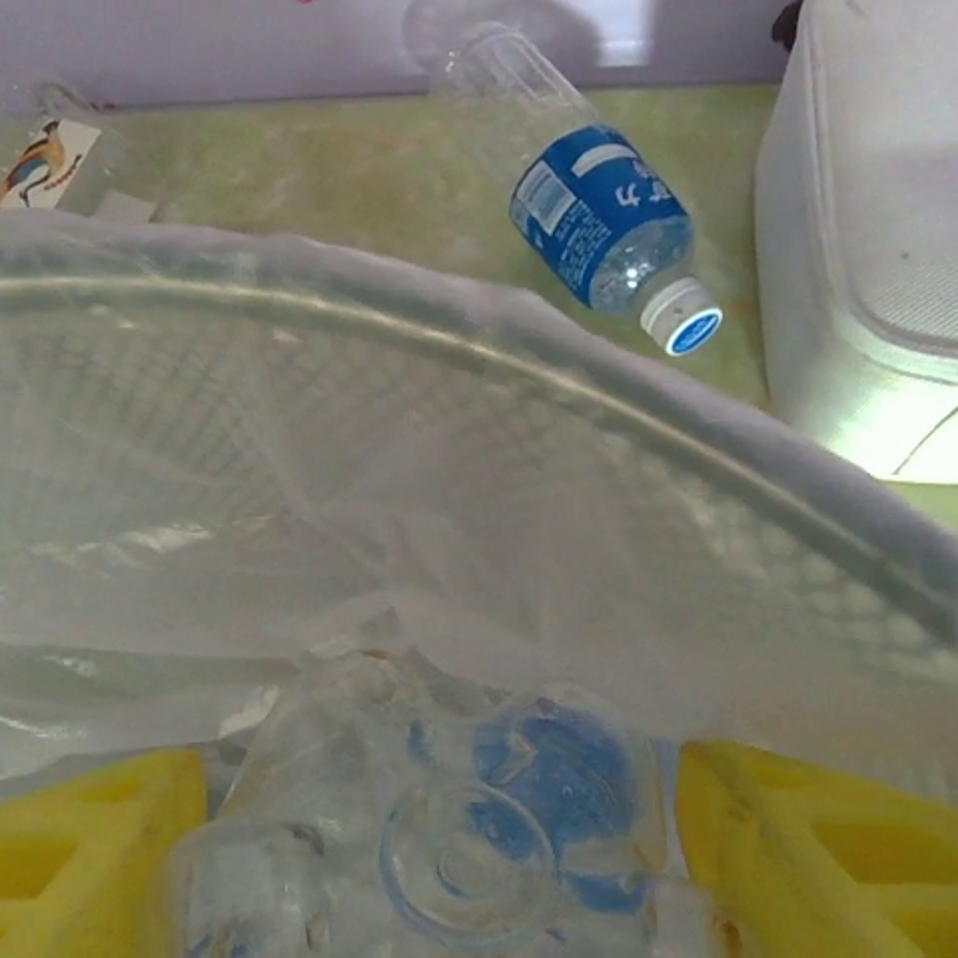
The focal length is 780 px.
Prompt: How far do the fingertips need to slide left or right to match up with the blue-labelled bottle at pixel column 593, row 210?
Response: About 0.073m to the right, I think.

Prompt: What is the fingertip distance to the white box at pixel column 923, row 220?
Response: Around 0.299m to the white box at pixel column 923, row 220.

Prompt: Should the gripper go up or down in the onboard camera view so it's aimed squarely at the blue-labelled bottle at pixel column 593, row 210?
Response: Go up.

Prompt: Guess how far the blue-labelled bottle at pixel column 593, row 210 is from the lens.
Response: 0.352m from the camera.

